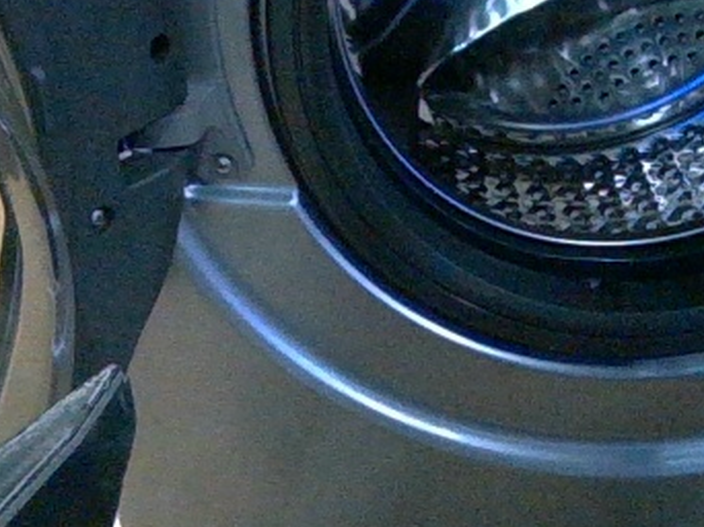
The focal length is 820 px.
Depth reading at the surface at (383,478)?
546 millimeters
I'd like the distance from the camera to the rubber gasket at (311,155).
425 millimeters
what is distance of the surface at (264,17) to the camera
380 millimeters
